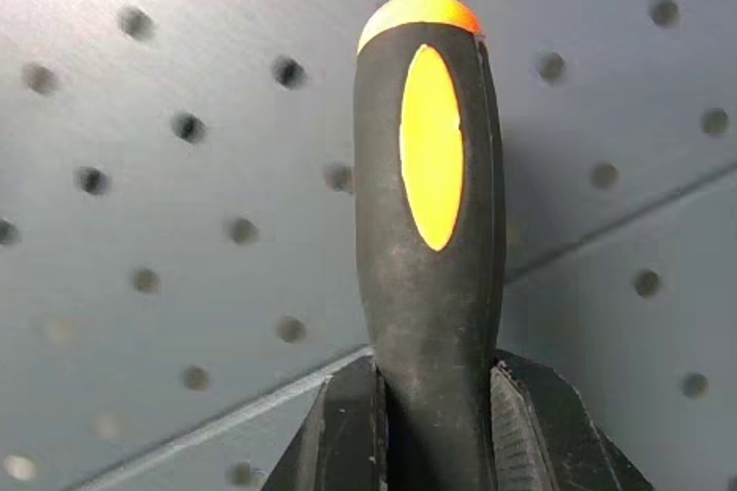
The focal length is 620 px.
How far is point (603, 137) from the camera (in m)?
0.15
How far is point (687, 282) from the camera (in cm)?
16.0
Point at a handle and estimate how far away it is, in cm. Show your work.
Pixel: (430, 230)
Edges: (358, 271), (502, 268)
Size in the image = sqrt((502 - 358)^2 + (271 - 268)^2) = 144 px
True size ≈ 2.1 cm
Depth = focal length * true size / size in the image = 620 * 2.1 / 144 = 9.0 cm
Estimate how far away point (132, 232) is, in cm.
15.7
